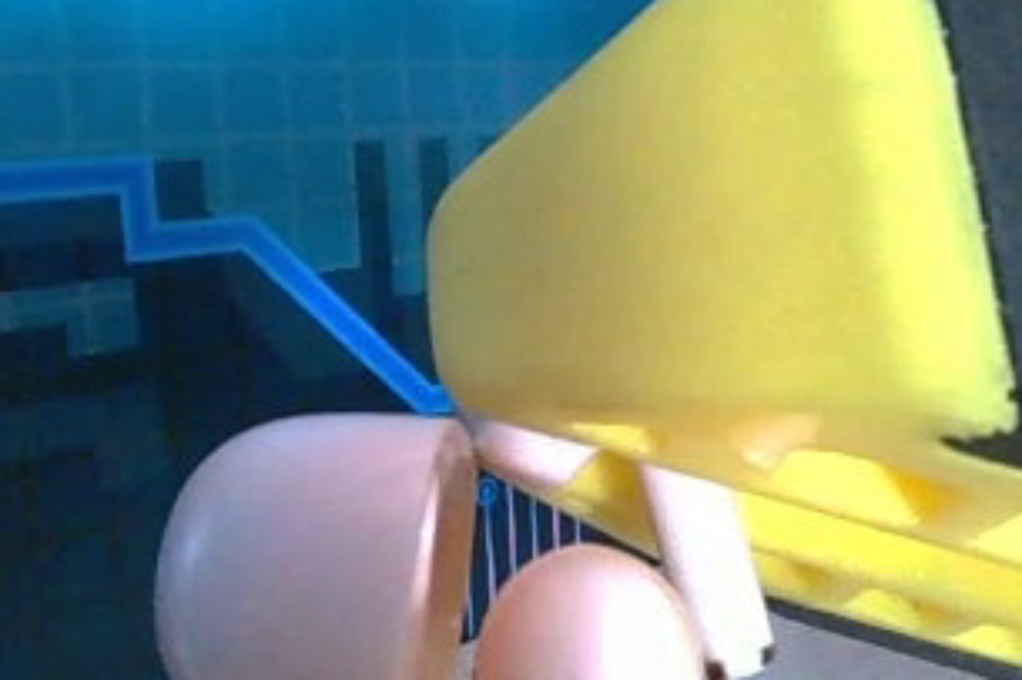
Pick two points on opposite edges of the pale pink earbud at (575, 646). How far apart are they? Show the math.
Actual span ≈ 1.2 cm
Opposite edges: (477, 646), (701, 646)
Span in pixels = 701 − 477 = 224 px
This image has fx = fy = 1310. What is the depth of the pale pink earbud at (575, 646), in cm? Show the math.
Distance = focal length × actual span / span in pixels = 1310 × 1.2 / 224 = 7.0 cm
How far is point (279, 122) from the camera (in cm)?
65.8
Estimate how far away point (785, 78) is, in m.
0.070
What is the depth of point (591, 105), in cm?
7.9
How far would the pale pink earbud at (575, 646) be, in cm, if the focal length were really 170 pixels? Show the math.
Distance = focal length × actual span / span in pixels = 170 × 1.2 / 224 = 0.9 cm
